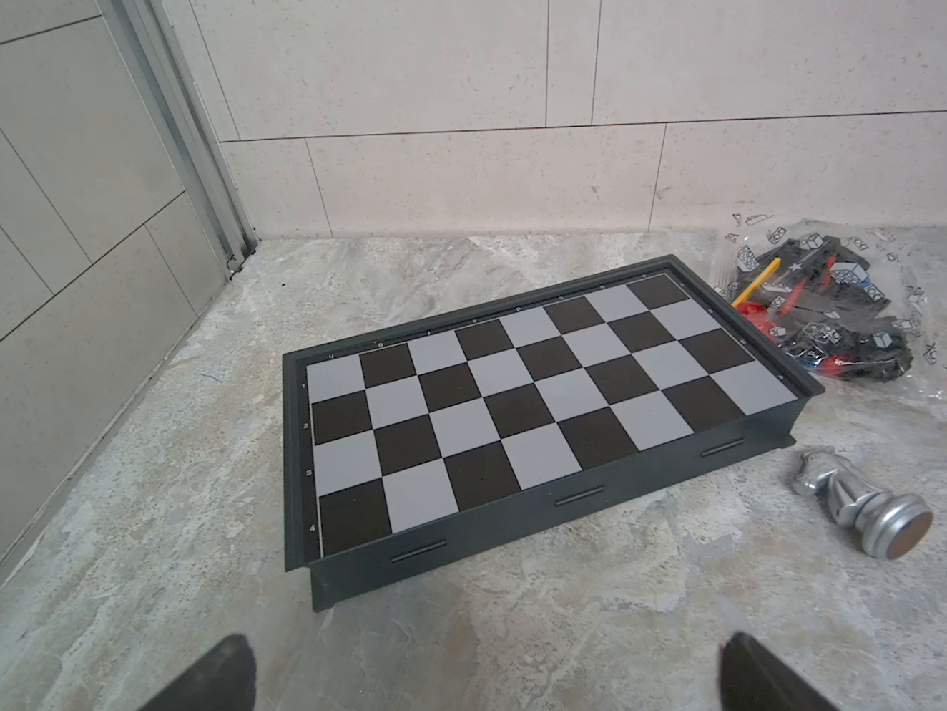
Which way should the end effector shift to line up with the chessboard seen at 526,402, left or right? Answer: Right
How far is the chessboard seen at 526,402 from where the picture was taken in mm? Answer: Roughly 235 mm
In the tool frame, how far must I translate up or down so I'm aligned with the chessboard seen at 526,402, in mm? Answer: Down 26 mm
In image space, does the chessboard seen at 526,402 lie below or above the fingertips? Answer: Above
